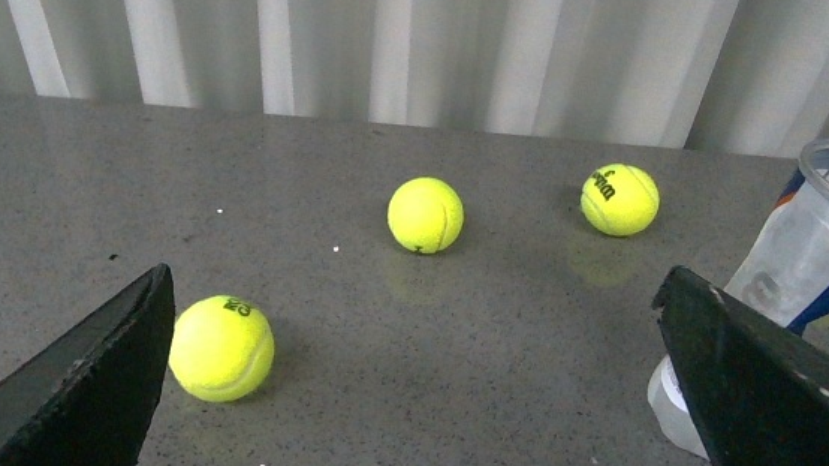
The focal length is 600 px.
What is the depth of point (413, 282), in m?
0.502
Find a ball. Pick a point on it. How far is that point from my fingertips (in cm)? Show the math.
Where the fingertips would meet: at (411, 291), depth ≈ 10.2 cm
Ball: at (225, 348), depth ≈ 36.5 cm
Ahead = object depth − fingertip depth = 36.5 − 10.2 = 26.3 cm
Right of the fingertips ≈ -9.1 cm
Down from the fingertips ≈ 9.0 cm
Straight-line distance = √(ahead² + right² + down²) = √(26.3² + (-9.1)² + 9.0²) = 29.2 cm
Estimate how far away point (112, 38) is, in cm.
73.6
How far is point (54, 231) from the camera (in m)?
0.532
